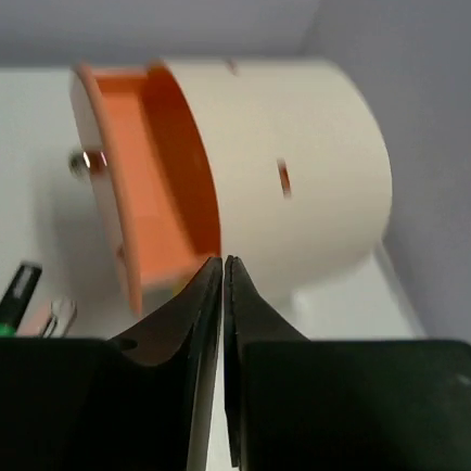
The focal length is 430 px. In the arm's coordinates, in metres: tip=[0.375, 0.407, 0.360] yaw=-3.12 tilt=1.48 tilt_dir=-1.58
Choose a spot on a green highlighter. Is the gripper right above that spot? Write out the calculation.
Green highlighter: at (9, 314)
Spot straight below the gripper: (134, 418)
Error right in the picture ~ -0.136 m
Error up in the picture ~ 0.085 m
Picture right, in the arm's axes = (cos(yaw), sin(yaw)) = (cos(-3.12), sin(-3.12)) = (-1.000, -0.022)
Picture up, in the arm's axes = (-sin(yaw), cos(yaw)) = (0.022, -1.000)
Move = error right * picture right + error up * picture up = -0.136 * (-1.000, -0.022) + 0.085 * (0.022, -1.000) = (0.138, -0.082) m
Target = tip + move = (0.375, 0.407) + (0.138, -0.082) = (0.513, 0.325) m
Distance to move = sqrt(0.138**2 + (-0.082)**2) = 0.161 m
Lined up (within 0.02 m)? 0.161 >= 0.02, so no
